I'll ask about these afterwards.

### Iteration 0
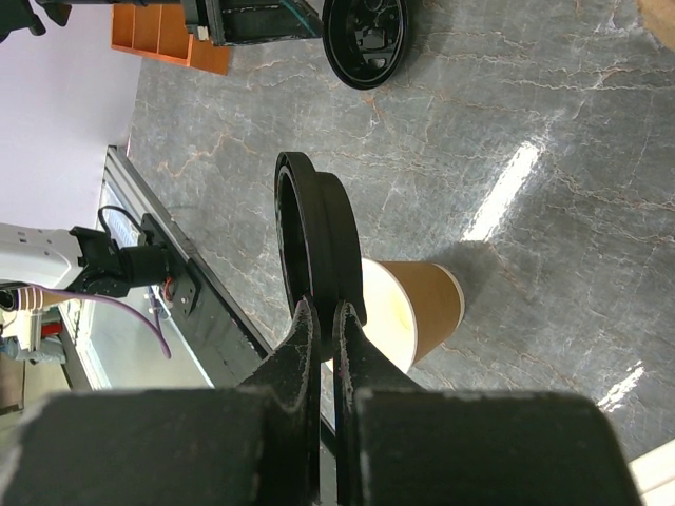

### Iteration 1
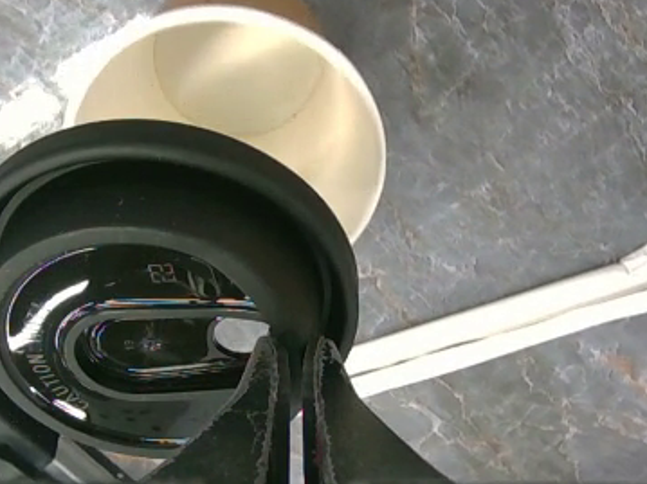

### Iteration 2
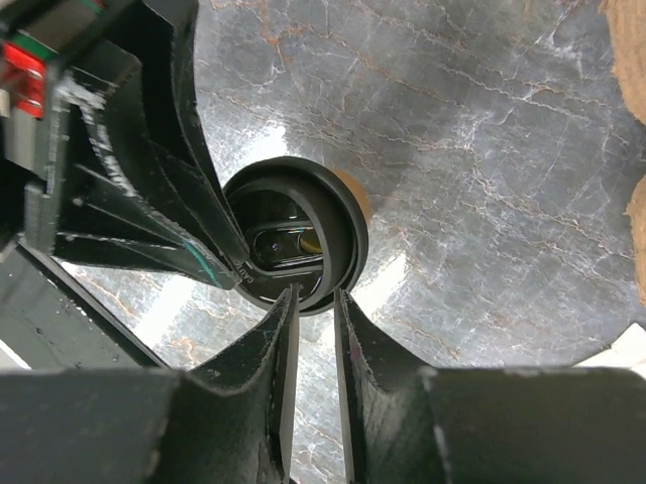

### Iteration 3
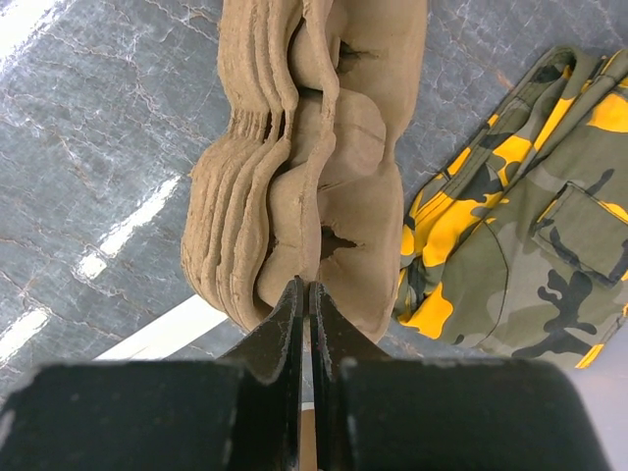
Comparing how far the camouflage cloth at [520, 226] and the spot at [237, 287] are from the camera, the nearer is the spot at [237, 287].
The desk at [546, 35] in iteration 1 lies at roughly 10.8 in from the camera.
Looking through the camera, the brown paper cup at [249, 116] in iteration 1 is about 11.2 in away.
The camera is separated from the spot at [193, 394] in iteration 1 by 6.0 in.
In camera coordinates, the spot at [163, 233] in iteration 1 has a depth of 4.9 in.
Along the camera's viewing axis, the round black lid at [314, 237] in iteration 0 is 5.4 in out.
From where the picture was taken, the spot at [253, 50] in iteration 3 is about 7.0 in away.
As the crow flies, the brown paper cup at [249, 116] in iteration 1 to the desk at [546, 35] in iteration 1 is 4.7 in.
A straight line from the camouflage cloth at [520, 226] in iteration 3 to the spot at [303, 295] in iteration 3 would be 10.8 in long.
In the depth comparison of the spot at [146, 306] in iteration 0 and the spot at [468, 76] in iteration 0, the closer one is the spot at [468, 76] in iteration 0.
